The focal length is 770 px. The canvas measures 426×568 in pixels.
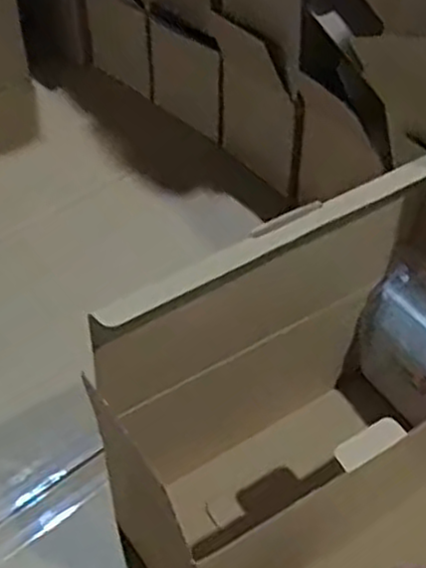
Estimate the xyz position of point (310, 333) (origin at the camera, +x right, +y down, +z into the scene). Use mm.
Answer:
(57, 29, 450)

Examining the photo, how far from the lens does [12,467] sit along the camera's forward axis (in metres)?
0.476

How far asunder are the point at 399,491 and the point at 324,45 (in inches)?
12.19

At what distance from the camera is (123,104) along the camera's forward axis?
2.371 ft

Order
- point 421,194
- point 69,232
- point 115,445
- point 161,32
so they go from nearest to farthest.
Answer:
point 115,445
point 421,194
point 69,232
point 161,32

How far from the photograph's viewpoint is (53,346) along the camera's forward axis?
0.689 m

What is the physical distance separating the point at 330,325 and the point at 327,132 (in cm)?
21.1

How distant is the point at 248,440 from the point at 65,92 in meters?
0.409

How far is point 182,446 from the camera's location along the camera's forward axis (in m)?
0.447

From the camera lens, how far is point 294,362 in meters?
0.459

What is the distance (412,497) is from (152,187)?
1.144ft

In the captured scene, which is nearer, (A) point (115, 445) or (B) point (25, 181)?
(A) point (115, 445)

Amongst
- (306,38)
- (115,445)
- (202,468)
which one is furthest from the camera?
(306,38)

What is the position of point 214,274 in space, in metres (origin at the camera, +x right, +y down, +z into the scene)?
(0.001, -0.004, 0.340)

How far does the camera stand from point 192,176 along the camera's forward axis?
2.333 ft

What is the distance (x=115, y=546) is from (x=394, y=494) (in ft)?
0.565

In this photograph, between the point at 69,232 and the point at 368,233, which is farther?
the point at 69,232

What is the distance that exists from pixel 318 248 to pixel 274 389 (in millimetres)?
106

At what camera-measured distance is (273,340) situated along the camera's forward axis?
433mm

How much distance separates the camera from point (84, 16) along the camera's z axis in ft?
2.729

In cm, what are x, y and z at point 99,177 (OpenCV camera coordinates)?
(-9.7, -9.1, 66.0)

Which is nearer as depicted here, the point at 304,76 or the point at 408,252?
the point at 408,252

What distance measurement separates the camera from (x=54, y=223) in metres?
0.629
